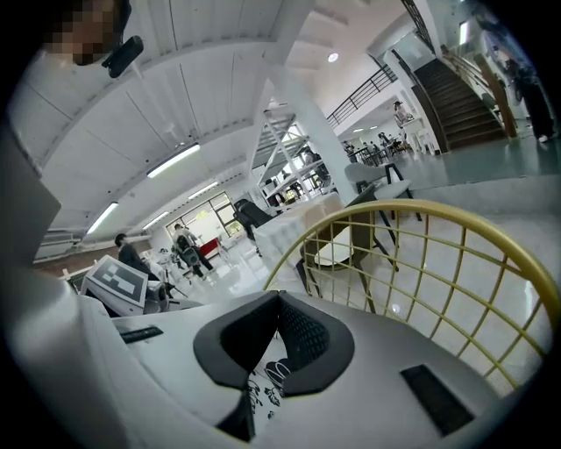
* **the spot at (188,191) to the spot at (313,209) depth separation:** 2.76 m.
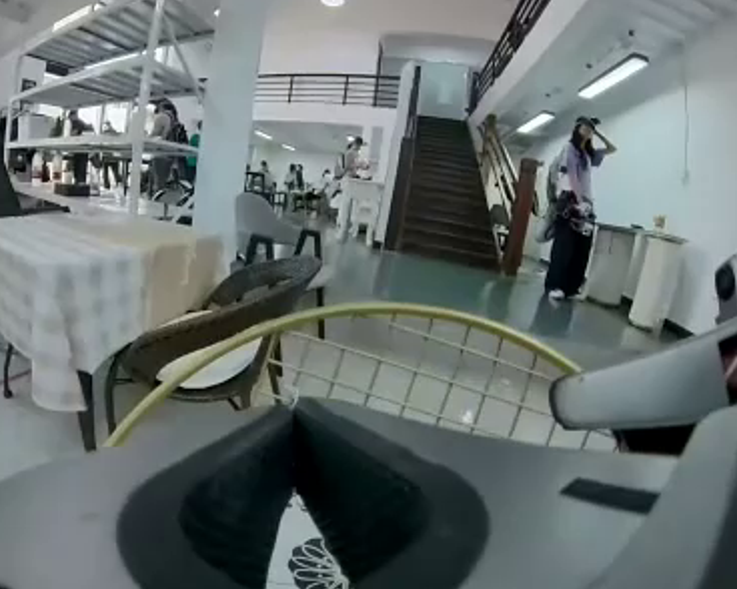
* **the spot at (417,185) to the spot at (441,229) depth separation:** 0.64 m.
